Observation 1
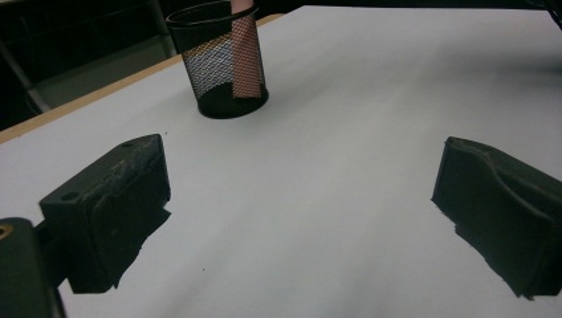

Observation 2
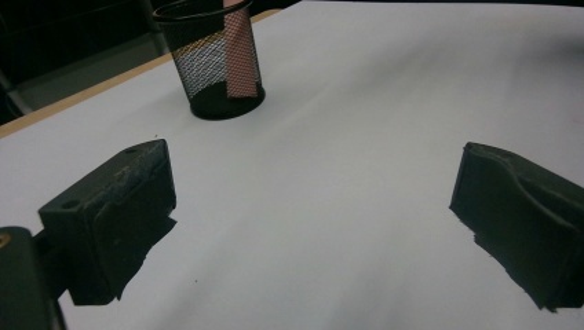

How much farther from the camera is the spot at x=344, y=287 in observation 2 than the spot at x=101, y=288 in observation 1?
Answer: 8.6 centimeters
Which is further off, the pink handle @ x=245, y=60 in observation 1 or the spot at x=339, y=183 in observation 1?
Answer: The pink handle @ x=245, y=60 in observation 1
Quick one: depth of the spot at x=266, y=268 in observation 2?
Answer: 16.9 centimeters
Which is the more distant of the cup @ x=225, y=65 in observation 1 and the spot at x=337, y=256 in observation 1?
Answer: The cup @ x=225, y=65 in observation 1
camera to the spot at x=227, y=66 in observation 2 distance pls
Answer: 27.8 centimeters
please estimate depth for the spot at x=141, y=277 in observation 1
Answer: 17.3 centimeters
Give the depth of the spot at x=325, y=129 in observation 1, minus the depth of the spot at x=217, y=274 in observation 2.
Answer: 10.4 centimeters
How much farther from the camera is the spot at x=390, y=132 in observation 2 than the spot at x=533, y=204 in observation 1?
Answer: 19.6 centimeters
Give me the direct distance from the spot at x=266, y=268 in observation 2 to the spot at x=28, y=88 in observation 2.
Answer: 173.0 centimeters
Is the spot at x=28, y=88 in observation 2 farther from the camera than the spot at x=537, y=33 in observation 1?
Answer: Yes
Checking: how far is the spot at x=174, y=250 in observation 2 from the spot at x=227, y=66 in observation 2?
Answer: 17.3 centimeters
